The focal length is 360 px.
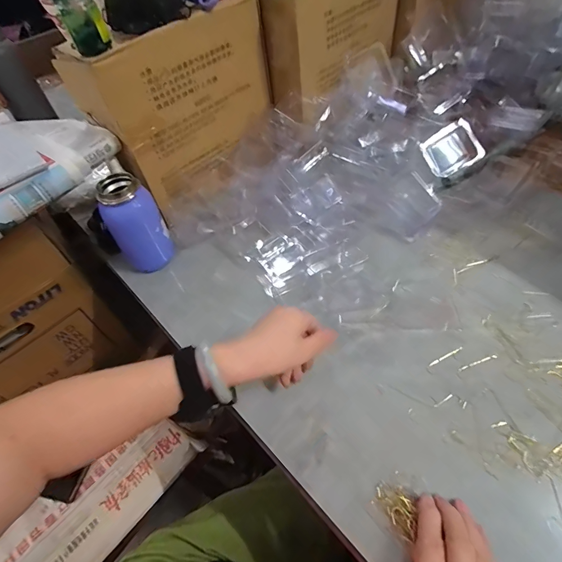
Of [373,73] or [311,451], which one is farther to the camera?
[373,73]

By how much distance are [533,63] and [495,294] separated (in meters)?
0.506

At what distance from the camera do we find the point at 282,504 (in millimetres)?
481

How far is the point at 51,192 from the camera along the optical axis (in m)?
0.476

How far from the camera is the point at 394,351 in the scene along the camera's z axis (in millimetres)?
443

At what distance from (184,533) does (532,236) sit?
2.116 ft

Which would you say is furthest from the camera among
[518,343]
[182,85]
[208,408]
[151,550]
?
[208,408]

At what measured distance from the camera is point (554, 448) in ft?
1.173

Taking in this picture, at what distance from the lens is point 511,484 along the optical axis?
13.44 inches

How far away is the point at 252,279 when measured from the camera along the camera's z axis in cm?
53.3

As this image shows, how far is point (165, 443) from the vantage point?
26.32 inches

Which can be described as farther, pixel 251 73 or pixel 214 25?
pixel 251 73

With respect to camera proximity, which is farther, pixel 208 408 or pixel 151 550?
pixel 208 408

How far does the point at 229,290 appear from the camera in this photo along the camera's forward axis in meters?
0.534

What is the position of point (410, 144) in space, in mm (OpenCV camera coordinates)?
(233, -245, 647)

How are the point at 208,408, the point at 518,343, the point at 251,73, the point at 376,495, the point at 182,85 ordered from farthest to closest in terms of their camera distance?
the point at 208,408, the point at 251,73, the point at 182,85, the point at 518,343, the point at 376,495

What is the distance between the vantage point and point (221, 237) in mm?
591

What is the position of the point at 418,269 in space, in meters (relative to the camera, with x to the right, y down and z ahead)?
(0.198, -0.016, 0.518)

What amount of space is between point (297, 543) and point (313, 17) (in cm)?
74.6

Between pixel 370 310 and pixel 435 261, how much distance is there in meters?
0.130

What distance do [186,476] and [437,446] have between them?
674 millimetres

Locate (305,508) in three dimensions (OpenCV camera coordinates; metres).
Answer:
(0.031, 0.297, 0.470)

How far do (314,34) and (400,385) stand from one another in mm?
545
